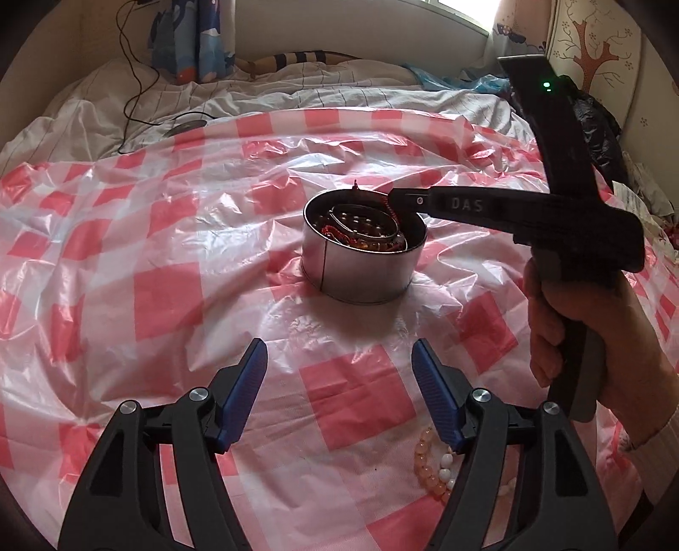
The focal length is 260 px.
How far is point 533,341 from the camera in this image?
0.124m

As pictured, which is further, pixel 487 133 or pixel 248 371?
pixel 487 133

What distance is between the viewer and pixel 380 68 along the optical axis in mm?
701

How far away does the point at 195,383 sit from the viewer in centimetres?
14.5

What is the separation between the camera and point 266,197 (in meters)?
0.250

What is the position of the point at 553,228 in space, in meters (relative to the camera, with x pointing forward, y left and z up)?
(0.084, -0.094, 0.021)

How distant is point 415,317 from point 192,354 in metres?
0.161

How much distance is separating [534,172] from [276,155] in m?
0.562

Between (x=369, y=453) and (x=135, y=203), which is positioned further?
(x=135, y=203)

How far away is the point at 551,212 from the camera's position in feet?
0.266

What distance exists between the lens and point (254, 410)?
0.441 feet

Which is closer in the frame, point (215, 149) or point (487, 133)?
point (215, 149)

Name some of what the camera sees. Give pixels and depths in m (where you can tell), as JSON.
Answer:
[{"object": "round disc", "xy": [187, 127]}, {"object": "round metal tin", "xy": [361, 271], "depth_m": 0.178}, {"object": "thin metal bangle", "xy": [369, 229]}, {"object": "red-checked plastic sheet", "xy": [127, 237], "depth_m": 0.191}, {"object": "white striped duvet", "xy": [297, 93], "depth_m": 0.528}]

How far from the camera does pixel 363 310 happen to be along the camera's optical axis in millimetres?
190

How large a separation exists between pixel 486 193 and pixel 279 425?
16.6cm

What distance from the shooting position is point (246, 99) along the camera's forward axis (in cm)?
50.2

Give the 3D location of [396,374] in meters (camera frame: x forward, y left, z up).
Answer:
(0.153, -0.037, -0.061)

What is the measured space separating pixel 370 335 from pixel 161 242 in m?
0.187
